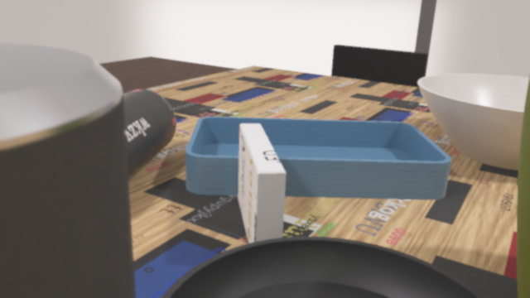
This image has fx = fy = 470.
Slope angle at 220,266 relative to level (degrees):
79
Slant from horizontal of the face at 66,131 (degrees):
84
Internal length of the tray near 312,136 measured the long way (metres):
0.176
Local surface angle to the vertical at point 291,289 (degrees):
90
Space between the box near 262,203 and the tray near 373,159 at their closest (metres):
0.005
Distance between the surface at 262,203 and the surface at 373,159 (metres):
0.186
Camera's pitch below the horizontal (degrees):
19
